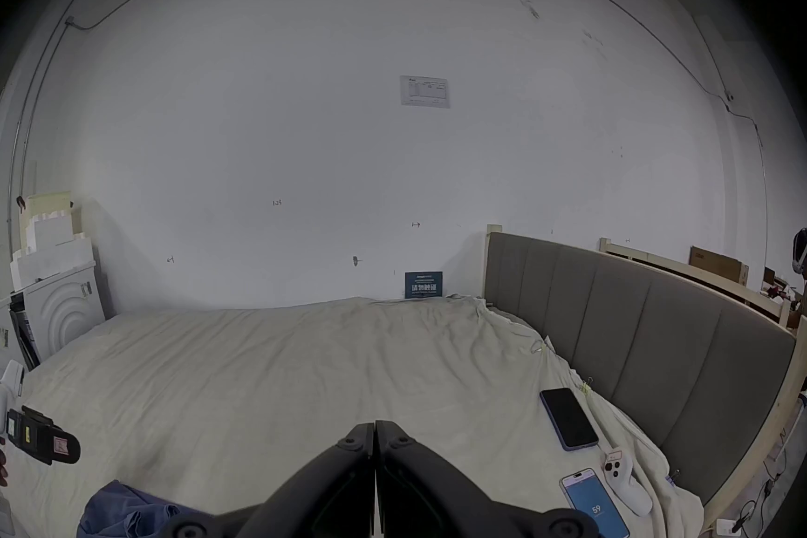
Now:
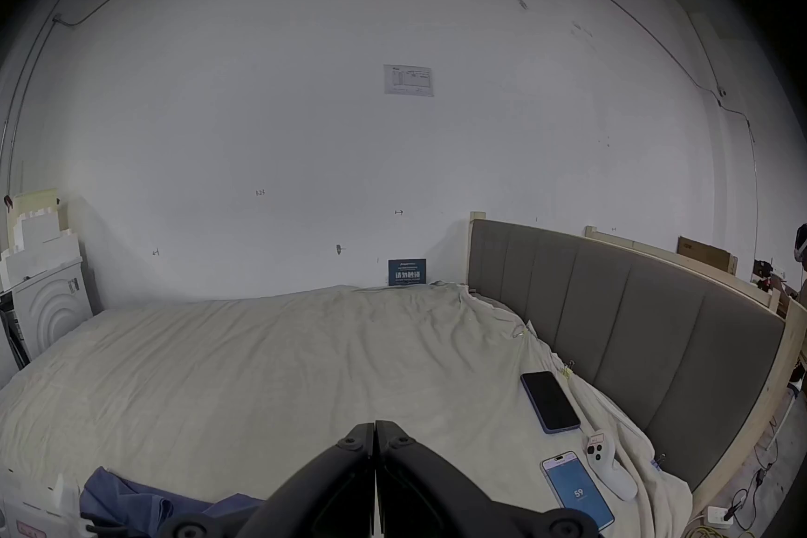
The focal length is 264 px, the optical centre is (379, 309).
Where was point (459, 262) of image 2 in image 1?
[475, 275]
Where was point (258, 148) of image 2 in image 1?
[275, 158]
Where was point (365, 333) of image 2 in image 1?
[384, 347]
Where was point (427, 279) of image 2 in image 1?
[443, 292]
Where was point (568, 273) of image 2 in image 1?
[587, 289]
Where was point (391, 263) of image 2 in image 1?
[407, 275]
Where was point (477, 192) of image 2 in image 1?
[494, 205]
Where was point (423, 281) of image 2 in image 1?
[439, 294]
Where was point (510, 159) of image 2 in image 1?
[526, 171]
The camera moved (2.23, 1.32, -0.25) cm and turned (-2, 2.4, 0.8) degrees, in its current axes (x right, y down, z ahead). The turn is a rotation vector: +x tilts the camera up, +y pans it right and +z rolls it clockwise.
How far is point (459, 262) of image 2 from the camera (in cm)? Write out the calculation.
Match in image 1: (475, 275)
Lens distortion: small
Without the rotation = (475, 275) rotated by (2, -2.4, -0.8) degrees = (463, 265)
Disparity in x = 463 - 459 = 4 px, too small to triangulate
Depth: about 123.3 cm
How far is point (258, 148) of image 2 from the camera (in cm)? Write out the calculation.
Match in image 1: (275, 158)
Lens distortion: too large to triangulate
Depth: about 94.1 cm
